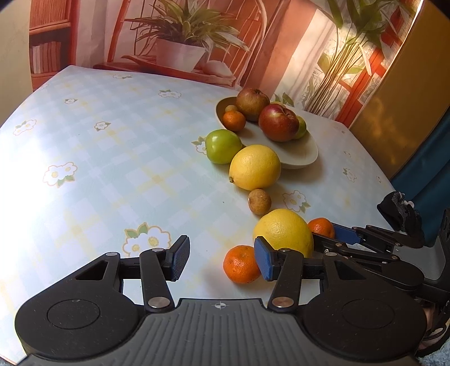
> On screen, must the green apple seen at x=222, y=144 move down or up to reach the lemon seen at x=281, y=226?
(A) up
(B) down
B
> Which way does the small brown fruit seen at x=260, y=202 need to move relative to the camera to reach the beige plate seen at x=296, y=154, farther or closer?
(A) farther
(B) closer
A
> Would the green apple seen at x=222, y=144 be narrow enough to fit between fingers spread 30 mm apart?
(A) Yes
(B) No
B
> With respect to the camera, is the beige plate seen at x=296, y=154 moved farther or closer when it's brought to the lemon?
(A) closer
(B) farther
A
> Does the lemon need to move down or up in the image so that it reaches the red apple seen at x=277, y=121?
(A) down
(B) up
B
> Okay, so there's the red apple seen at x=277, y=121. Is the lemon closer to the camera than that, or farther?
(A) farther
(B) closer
B
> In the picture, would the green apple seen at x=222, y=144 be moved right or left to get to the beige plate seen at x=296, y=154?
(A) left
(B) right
B
